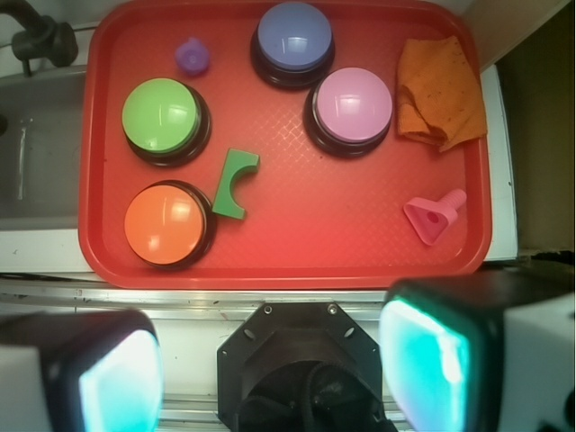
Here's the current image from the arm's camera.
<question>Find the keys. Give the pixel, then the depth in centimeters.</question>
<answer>not found</answer>
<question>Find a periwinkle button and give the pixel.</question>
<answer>(293, 37)</answer>
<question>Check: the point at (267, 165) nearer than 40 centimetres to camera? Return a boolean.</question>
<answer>true</answer>
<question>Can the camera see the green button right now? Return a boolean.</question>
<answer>true</answer>
